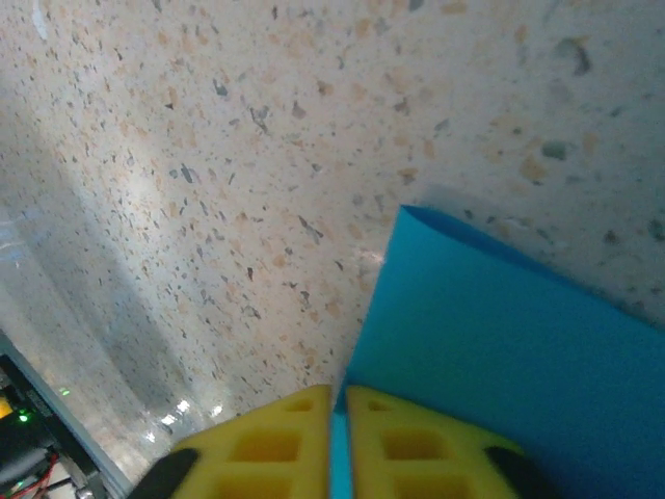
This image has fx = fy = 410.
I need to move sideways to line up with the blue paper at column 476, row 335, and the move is 2.1 centimeters right.
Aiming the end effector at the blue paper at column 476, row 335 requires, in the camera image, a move up.
